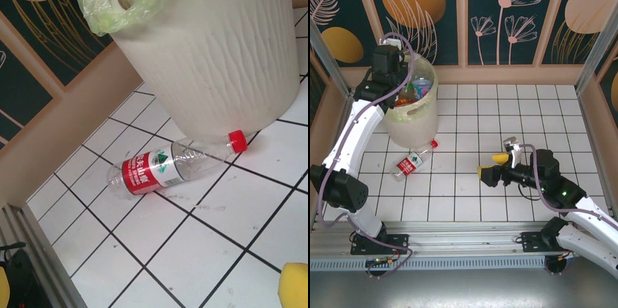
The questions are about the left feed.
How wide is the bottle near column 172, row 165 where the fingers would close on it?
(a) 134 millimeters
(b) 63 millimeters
b
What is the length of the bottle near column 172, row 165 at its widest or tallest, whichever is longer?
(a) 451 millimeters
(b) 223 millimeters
b
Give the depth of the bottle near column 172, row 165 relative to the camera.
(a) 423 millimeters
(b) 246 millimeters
a
